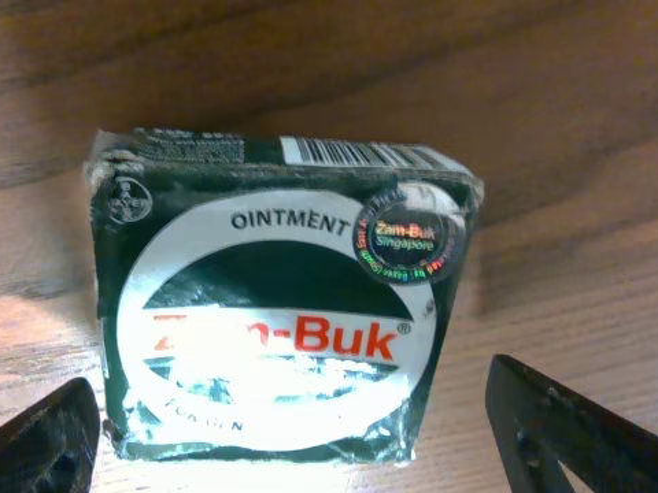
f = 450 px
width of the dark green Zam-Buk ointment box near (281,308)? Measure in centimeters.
About 6.3 centimeters.

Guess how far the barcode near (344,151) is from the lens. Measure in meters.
Close to 0.080 meters.

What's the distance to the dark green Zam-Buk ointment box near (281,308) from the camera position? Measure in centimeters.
About 7.8 centimeters from the camera.

